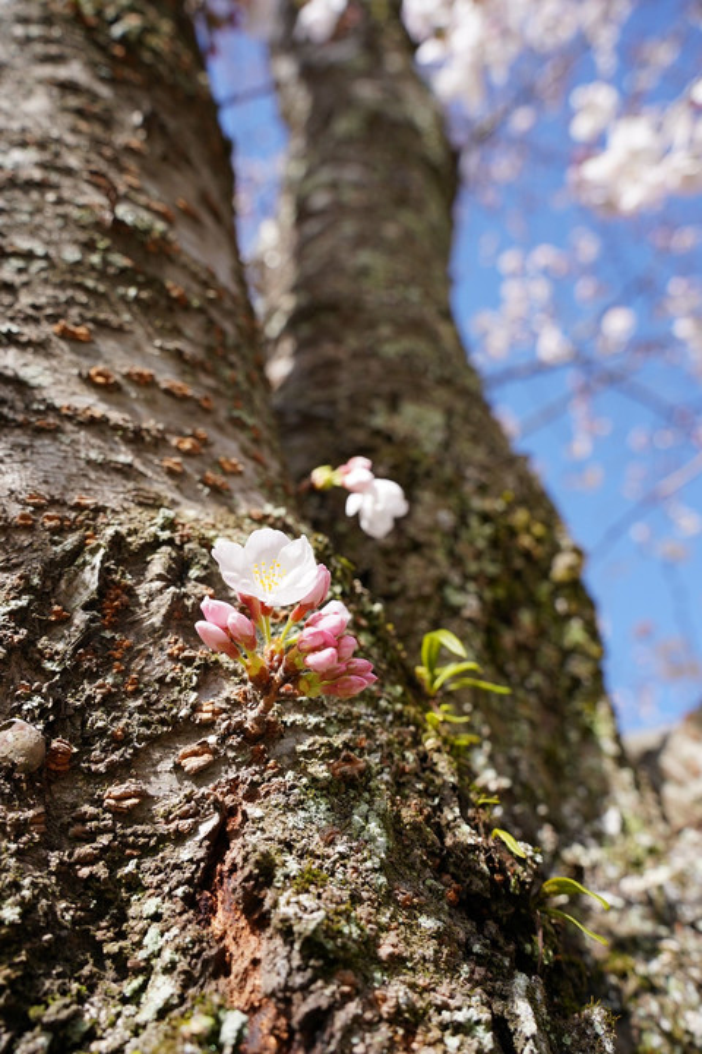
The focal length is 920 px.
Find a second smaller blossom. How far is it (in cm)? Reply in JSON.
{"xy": [364, 494], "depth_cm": 34.3}
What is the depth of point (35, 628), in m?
0.255
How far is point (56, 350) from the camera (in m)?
0.313
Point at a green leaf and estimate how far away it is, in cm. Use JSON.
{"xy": [569, 889], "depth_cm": 27.2}
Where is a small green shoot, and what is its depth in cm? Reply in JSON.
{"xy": [449, 682], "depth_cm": 35.5}
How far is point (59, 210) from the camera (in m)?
0.350
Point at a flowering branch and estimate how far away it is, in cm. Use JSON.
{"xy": [303, 630], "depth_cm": 26.0}
